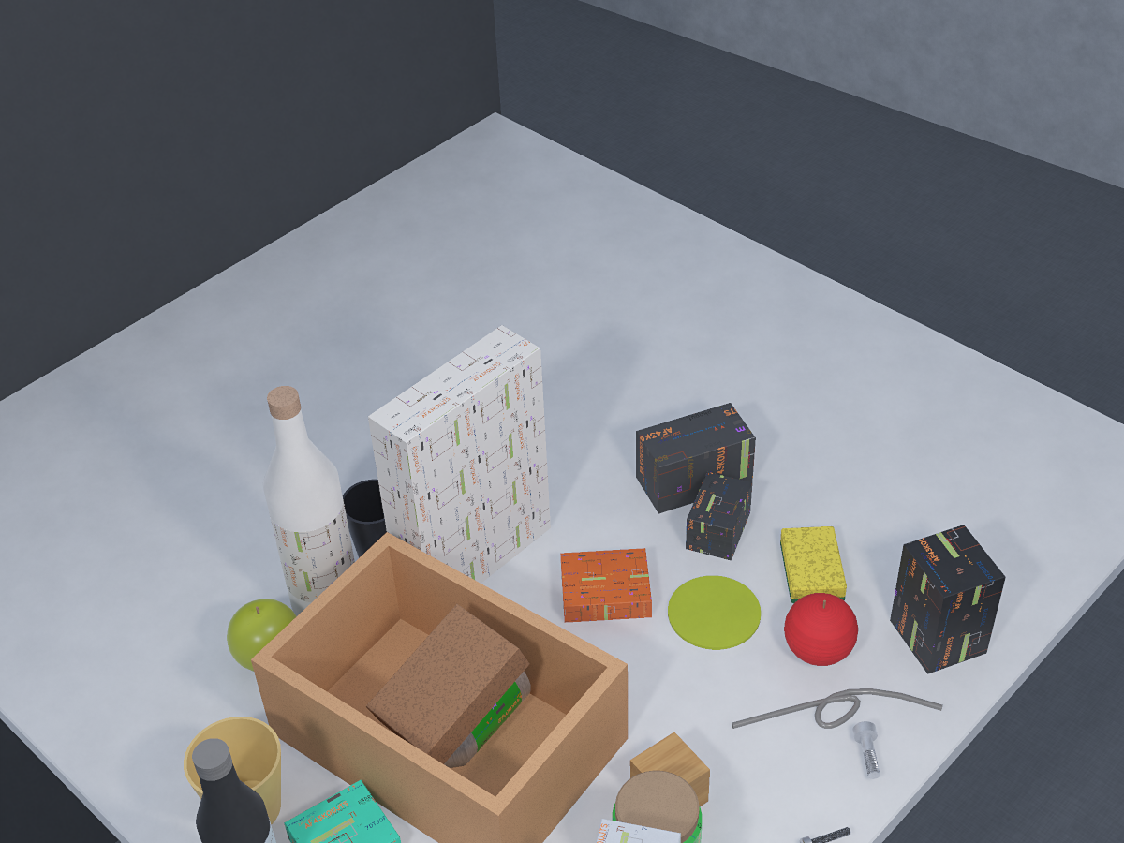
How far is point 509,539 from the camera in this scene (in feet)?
5.551

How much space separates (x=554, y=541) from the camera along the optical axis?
1734 millimetres

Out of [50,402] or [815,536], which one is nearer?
[815,536]

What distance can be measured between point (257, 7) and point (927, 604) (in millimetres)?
1111

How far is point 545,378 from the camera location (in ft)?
6.347

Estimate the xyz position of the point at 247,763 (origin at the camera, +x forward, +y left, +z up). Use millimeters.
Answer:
(1499, 306, -333)

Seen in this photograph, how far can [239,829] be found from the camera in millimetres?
1304

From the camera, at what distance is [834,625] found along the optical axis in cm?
155.2

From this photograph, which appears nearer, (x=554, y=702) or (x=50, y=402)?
(x=554, y=702)

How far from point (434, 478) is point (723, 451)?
0.368m

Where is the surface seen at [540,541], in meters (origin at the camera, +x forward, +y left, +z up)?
(1.735, 0.024, -0.135)

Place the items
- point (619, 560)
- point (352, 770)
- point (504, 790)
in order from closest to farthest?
point (504, 790), point (352, 770), point (619, 560)

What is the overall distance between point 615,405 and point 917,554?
1.581 feet

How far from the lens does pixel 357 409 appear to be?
1.904 m

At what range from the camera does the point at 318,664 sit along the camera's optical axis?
1.555 metres

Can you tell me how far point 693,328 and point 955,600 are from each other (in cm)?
60.8

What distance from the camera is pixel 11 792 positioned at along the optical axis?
2.289m
